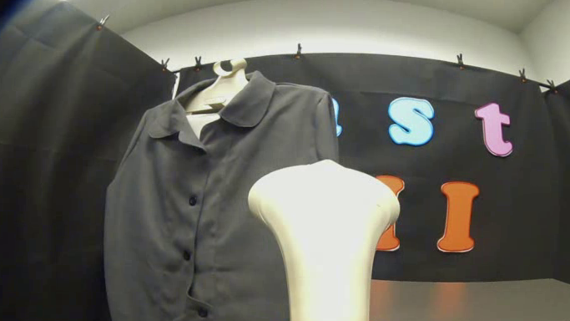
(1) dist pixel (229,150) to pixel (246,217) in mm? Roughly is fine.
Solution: 132 mm
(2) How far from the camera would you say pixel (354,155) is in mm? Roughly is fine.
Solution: 1065 mm
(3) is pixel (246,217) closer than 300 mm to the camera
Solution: no
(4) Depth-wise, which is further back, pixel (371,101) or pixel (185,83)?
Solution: pixel (185,83)
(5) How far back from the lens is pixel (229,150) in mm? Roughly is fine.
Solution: 442 mm
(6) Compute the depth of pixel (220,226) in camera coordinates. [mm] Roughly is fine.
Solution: 389 mm
